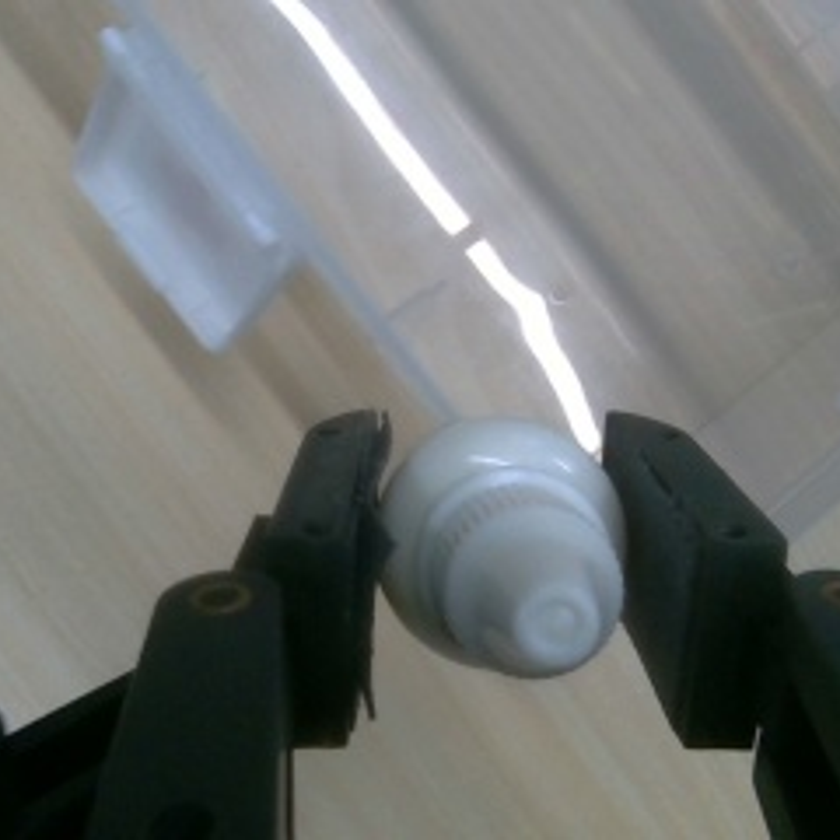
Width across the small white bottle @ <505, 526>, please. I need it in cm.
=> Somewhere near 2.5 cm.
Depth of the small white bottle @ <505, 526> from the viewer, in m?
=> It's roughly 0.077 m from the lens.
